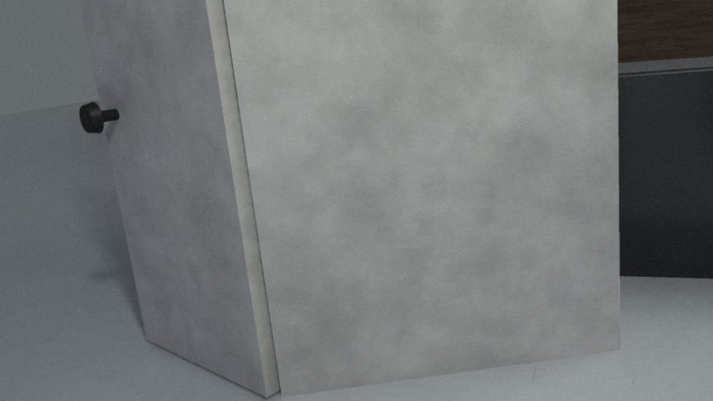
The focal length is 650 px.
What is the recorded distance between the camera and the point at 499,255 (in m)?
0.513

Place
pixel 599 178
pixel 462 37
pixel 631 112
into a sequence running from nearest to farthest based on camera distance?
pixel 462 37, pixel 599 178, pixel 631 112

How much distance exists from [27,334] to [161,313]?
0.199m

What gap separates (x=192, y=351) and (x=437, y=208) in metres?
0.264

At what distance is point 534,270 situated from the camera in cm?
51.9

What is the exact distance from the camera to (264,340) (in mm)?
515

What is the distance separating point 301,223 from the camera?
494 millimetres

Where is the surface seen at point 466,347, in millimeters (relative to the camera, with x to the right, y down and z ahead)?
(89, 119, 529)

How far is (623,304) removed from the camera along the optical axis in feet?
2.053

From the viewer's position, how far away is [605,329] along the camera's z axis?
53.6cm

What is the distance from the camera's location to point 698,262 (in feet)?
2.156

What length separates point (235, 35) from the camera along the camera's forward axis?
45.8cm

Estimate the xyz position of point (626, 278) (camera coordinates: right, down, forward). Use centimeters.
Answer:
(28.3, 8.1, 68.6)

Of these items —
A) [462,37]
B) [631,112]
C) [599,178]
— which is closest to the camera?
[462,37]

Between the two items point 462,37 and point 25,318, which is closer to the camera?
point 462,37

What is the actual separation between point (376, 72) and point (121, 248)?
66.4cm

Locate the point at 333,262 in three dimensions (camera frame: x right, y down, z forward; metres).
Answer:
(-0.018, 0.047, 0.503)

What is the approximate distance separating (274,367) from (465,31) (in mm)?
299

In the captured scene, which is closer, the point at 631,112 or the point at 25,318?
the point at 631,112

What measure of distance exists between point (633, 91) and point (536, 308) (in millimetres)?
223

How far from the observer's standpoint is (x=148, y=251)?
0.604 metres

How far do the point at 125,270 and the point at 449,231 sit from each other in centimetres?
54.8

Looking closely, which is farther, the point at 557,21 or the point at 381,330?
the point at 381,330
